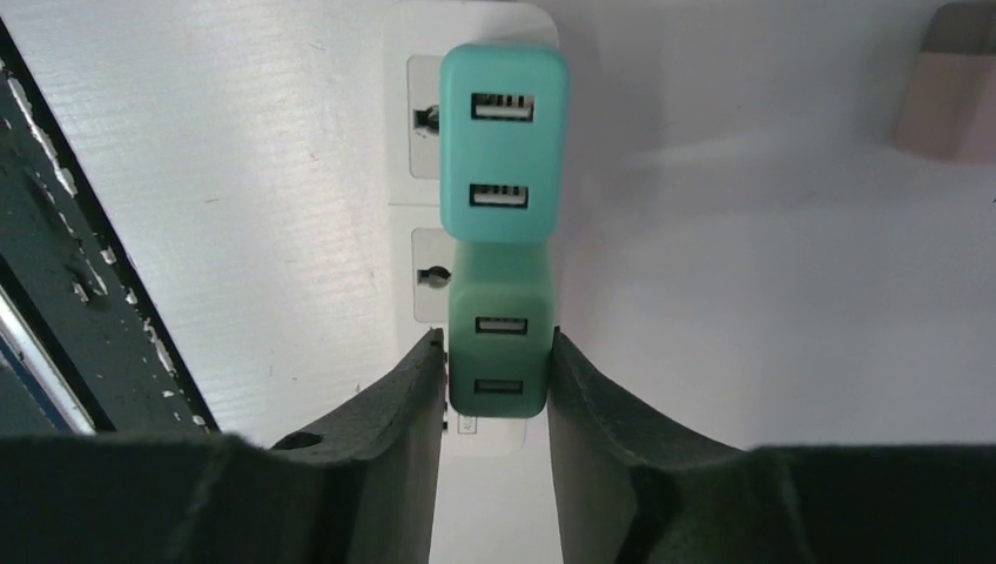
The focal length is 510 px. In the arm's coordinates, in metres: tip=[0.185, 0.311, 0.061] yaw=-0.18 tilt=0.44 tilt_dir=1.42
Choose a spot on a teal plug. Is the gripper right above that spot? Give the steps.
Teal plug: pixel (503, 273)
Going straight down, the gripper lands at: (496, 339)
Offset right in the image ≈ 0.002 m
Offset up in the image ≈ 0.029 m
Image right, in the arm's axes = (cos(yaw), sin(yaw)) = (cos(-0.18), sin(-0.18)) = (0.984, -0.179)
Image up, in the arm's axes = (-sin(yaw), cos(yaw)) = (0.179, 0.984)
Move = offset right · image right + offset up · image up = 0.002 · (0.984, -0.179) + 0.029 · (0.179, 0.984) = (0.007, 0.028) m
Target = tip + move = (0.185, 0.311) + (0.007, 0.028) = (0.192, 0.339) m
Distance to move = √(0.007² + 0.028²) = 0.029 m
Lined up (within 0.02 m)? 0.029 ≥ 0.02, so no
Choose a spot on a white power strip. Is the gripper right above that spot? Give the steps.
White power strip: pixel (430, 26)
Going straight down, the gripper lands at: (496, 339)
Offset right in the image ≈ -0.022 m
Offset up in the image ≈ 0.083 m
Image right, in the arm's axes = (cos(yaw), sin(yaw)) = (cos(-0.18), sin(-0.18)) = (0.984, -0.179)
Image up, in the arm's axes = (-sin(yaw), cos(yaw)) = (0.179, 0.984)
Move = offset right · image right + offset up · image up = -0.022 · (0.984, -0.179) + 0.083 · (0.179, 0.984) = (-0.007, 0.086) m
Target = tip + move = (0.185, 0.311) + (-0.007, 0.086) = (0.178, 0.397) m
Distance to move = √((-0.007)² + 0.086²) = 0.086 m
Lined up (within 0.02 m)? 0.086 ≥ 0.02, so no
